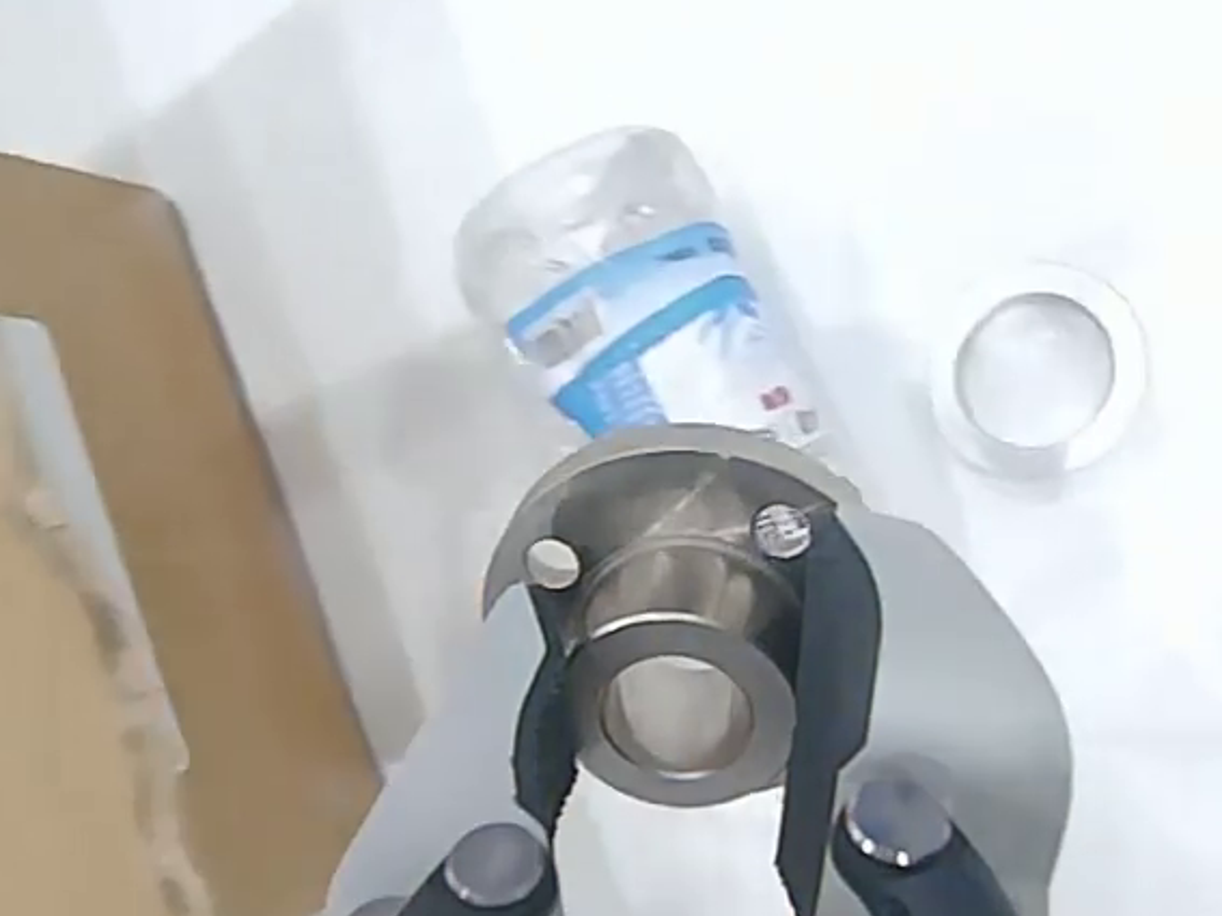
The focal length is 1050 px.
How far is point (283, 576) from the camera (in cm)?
33.9
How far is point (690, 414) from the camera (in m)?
0.23
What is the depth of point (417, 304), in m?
0.32
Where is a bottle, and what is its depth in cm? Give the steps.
Location: (611, 272)
Endpoints: (537, 376), (742, 270)
Size in pixels = √((742 − 537)² + (376 − 270)²) = 231 px
Actual size ≈ 5.3 cm
Depth = focal length × actual size ÷ size in pixels = 1050 × 5.3 ÷ 231 = 24.1 cm
